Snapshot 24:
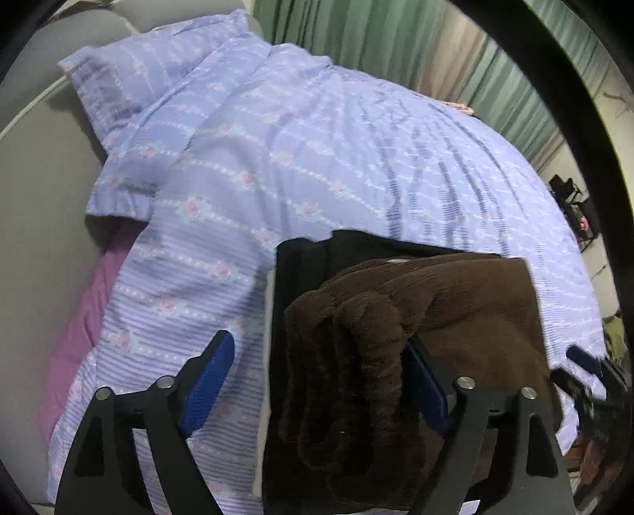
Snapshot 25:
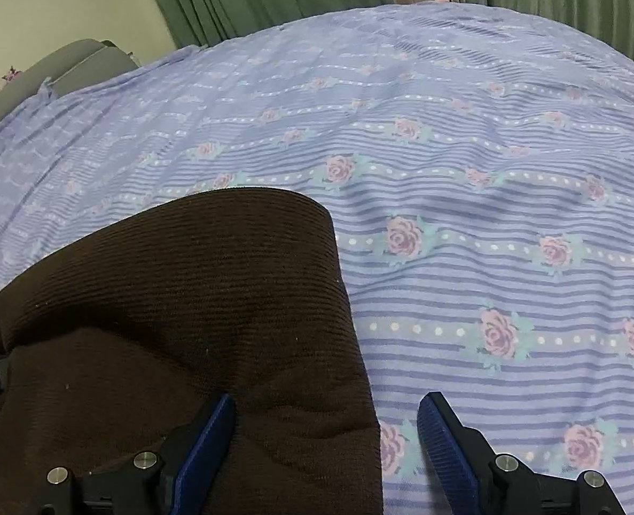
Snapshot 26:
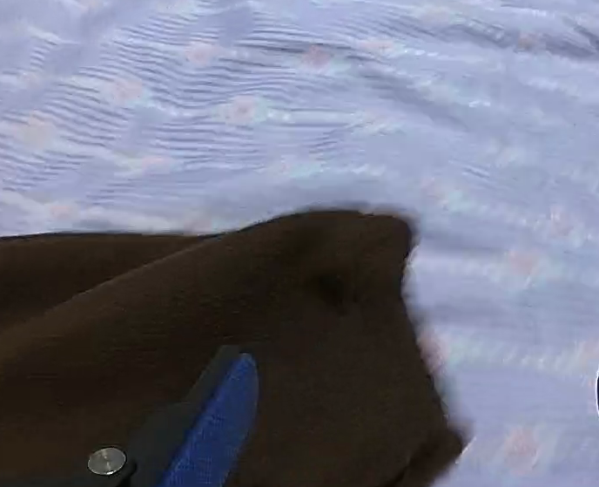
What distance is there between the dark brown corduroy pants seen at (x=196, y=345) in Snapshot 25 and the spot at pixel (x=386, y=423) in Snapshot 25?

distance from the dark brown corduroy pants seen at (x=196, y=345) in Snapshot 25 to the spot at pixel (x=386, y=423) in Snapshot 25 is roughly 7.5 cm

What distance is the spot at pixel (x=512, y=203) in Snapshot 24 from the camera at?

From the lens, the spot at pixel (x=512, y=203) in Snapshot 24 is about 53.3 cm away.

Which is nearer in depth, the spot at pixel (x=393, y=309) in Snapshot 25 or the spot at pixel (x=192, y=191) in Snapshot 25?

In the depth comparison of the spot at pixel (x=393, y=309) in Snapshot 25 and the spot at pixel (x=192, y=191) in Snapshot 25, the closer one is the spot at pixel (x=393, y=309) in Snapshot 25.

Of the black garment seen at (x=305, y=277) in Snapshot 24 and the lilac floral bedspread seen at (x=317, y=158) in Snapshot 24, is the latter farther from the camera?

Yes.

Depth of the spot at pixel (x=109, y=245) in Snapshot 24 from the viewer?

The distance between the camera and the spot at pixel (x=109, y=245) in Snapshot 24 comes out to 28.5 cm.

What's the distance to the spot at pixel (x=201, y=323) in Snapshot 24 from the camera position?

The distance from the camera to the spot at pixel (x=201, y=323) in Snapshot 24 is 22.0 cm.

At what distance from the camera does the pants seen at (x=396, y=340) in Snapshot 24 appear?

From where the picture was taken, the pants seen at (x=396, y=340) in Snapshot 24 is about 8.4 cm away.

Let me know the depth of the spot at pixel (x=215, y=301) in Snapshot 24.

Looking through the camera, the spot at pixel (x=215, y=301) in Snapshot 24 is about 23.0 cm away.

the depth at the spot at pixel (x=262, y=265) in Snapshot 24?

Looking through the camera, the spot at pixel (x=262, y=265) in Snapshot 24 is about 25.5 cm away.

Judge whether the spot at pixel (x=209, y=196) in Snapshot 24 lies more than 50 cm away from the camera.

No.

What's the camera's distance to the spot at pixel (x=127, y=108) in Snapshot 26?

The range from the camera to the spot at pixel (x=127, y=108) in Snapshot 26 is 33.1 cm.

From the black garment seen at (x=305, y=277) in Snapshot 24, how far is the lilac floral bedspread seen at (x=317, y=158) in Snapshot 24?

Between the black garment seen at (x=305, y=277) in Snapshot 24 and the lilac floral bedspread seen at (x=317, y=158) in Snapshot 24, the distance is 18.5 cm.

